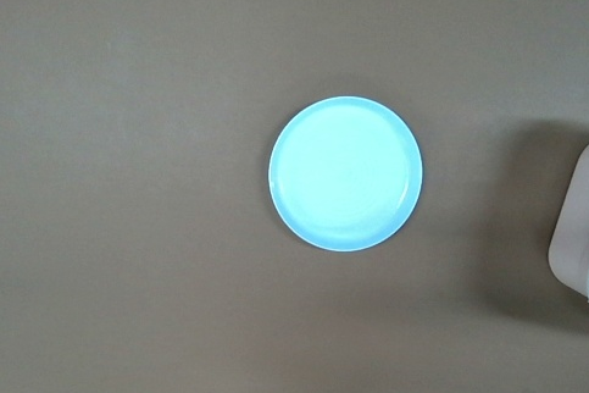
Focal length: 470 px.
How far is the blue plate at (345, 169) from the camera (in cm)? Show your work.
True size ≈ 18.7 cm
Edges: (290, 228), (400, 119)
Size in the image = √((400 − 290)² + (228 − 119)²) = 155 px
Distance from the camera = focal length × true size / size in the image = 470 × 18.7 / 155 = 56.7 cm
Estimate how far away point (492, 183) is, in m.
0.596
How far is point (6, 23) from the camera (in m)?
0.561
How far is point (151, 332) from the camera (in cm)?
63.2
